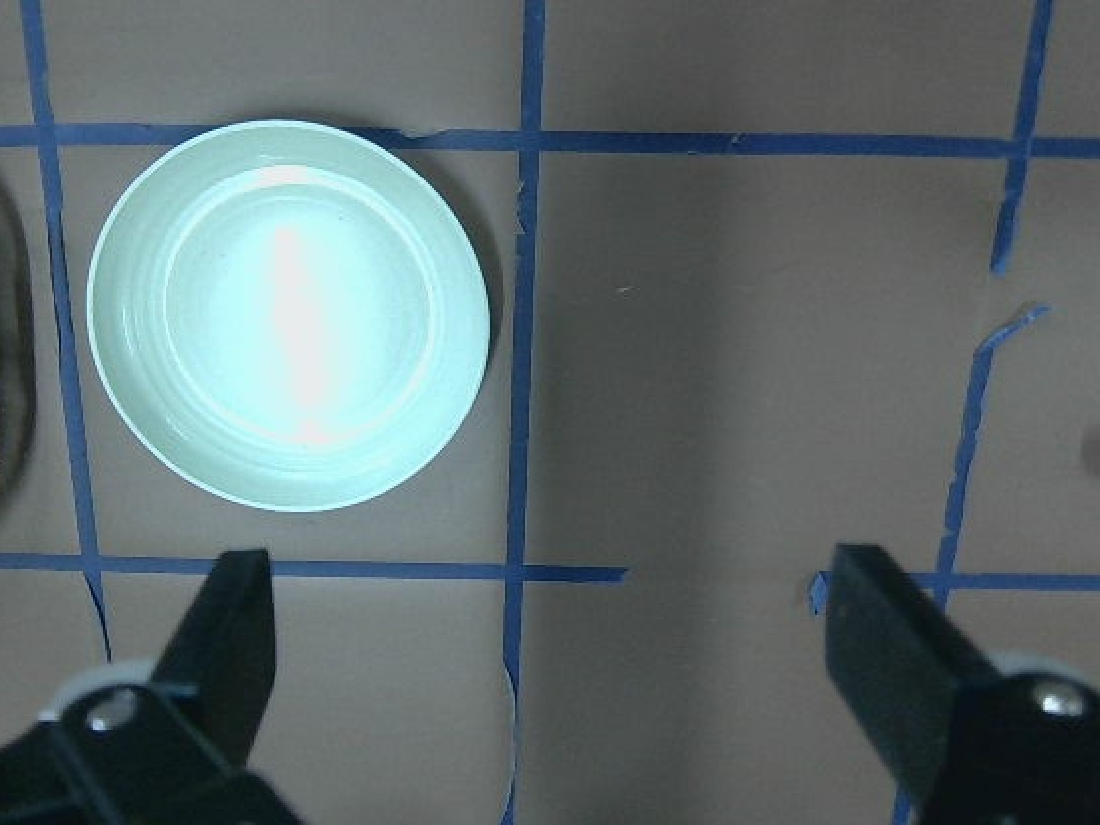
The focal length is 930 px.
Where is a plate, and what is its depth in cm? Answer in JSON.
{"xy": [288, 314], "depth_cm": 47.2}
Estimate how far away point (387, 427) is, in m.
0.484
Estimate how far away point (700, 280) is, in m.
0.470
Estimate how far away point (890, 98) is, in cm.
44.4
